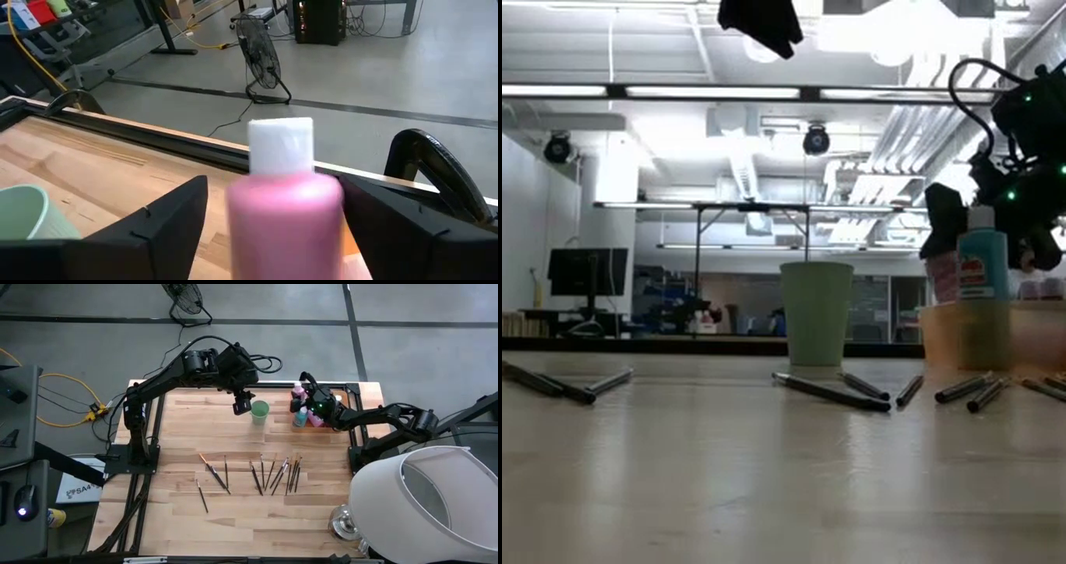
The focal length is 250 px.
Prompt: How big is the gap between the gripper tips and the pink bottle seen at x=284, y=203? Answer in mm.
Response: 29 mm

